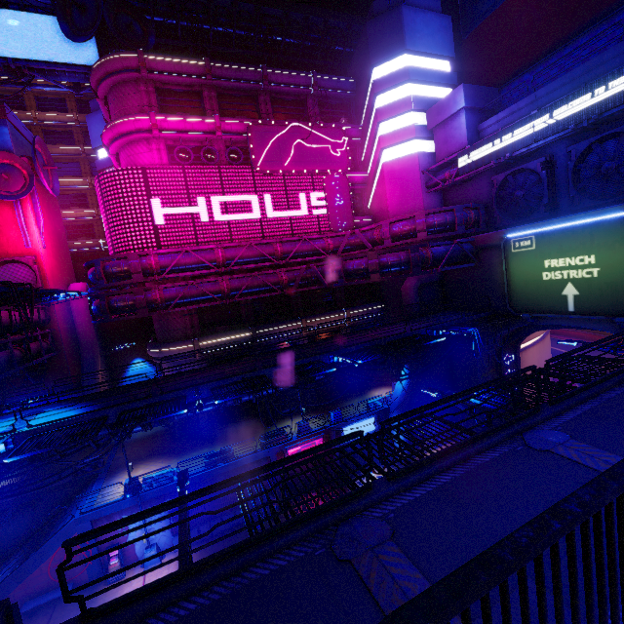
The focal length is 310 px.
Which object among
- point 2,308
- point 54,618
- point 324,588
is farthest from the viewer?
point 2,308

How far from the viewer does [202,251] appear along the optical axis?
1001 inches

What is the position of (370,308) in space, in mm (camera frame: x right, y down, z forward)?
(6287, -370, 33812)

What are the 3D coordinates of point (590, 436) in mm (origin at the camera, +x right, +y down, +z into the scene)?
(6308, 2817, 7070)

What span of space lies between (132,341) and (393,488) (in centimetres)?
3913

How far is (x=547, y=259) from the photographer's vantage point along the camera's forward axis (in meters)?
19.6

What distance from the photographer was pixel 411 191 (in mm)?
29875

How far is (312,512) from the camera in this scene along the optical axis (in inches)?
225

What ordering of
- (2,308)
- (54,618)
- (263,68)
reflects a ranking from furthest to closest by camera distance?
(263,68) > (2,308) > (54,618)

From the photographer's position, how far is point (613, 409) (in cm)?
798

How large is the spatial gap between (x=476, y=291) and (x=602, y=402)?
18.4 m

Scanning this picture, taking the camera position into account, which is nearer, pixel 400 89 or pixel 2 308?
pixel 2 308

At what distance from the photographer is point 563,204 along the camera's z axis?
21.5 metres

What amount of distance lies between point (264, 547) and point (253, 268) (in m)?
26.5

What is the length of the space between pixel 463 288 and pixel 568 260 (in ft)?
27.5

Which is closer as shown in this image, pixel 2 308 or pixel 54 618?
pixel 54 618

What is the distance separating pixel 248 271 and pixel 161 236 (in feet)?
26.0

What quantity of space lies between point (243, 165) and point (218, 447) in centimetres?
2555

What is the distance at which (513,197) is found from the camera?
77.4 feet

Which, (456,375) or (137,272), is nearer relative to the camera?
(137,272)

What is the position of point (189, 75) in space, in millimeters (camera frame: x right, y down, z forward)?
(-10387, -20070, 26484)

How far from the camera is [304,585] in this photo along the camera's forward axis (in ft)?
15.1

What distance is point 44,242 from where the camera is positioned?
30.2 meters
